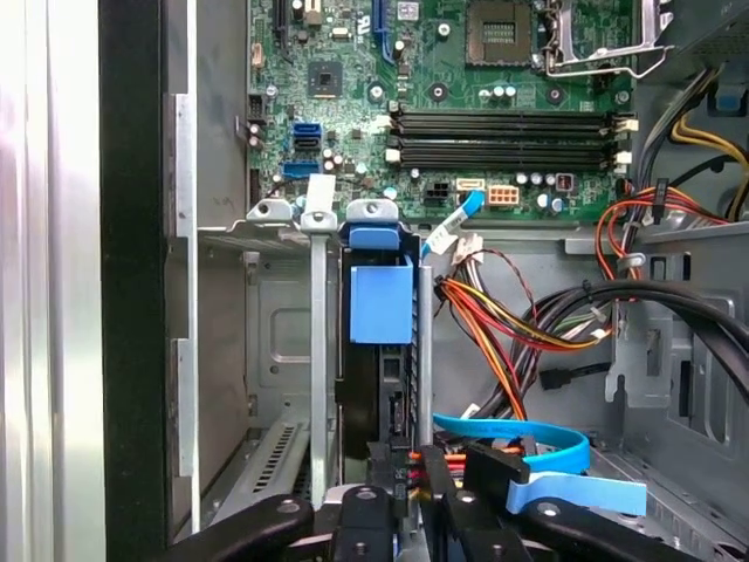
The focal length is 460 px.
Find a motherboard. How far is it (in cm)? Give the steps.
Pixel: (425, 102)
Opposite edges: (248, 111), (627, 111)
Size in the image = 627 − 248 = 379 px
Real size ≈ 24.4 cm
Distance = focal length × real size ÷ size in the image = 460 × 24.4 ÷ 379 = 29.6 cm
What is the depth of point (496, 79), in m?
0.297
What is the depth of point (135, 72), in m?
0.137
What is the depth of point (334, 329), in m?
0.166
